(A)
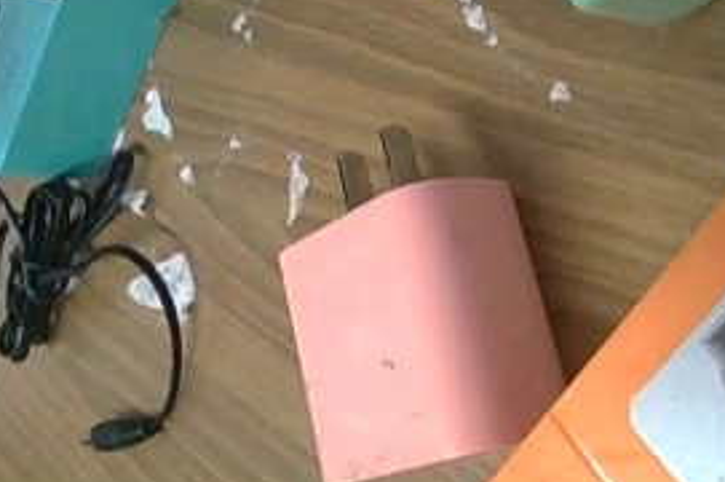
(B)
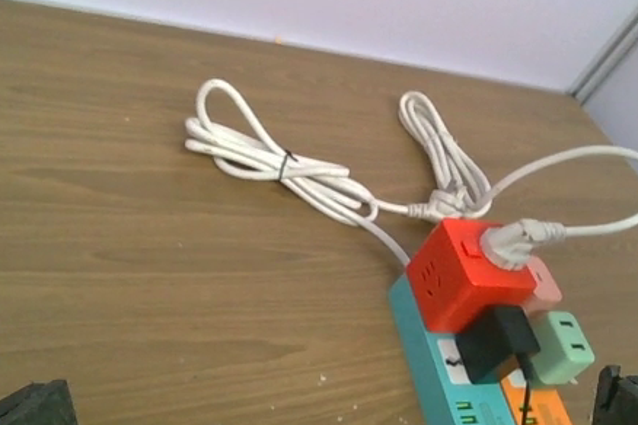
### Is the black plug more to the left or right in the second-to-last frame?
Left.

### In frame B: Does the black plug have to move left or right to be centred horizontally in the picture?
Left.

